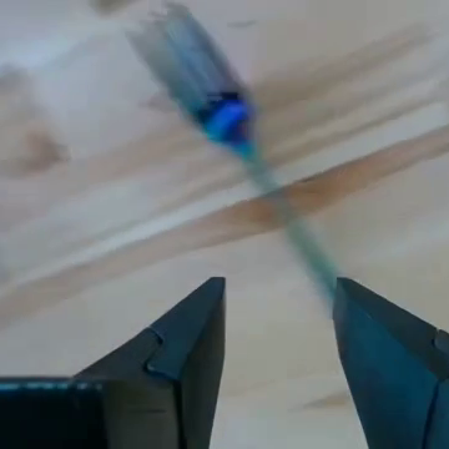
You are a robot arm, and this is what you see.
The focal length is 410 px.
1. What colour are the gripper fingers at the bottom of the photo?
The gripper fingers are black.
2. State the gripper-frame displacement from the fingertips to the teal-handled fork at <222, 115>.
2.1 cm left, 4.2 cm up, 7.2 cm forward
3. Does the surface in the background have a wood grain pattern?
Yes, the surface has a visible wood grain pattern.
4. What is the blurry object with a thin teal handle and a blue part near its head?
It looks like a fork.
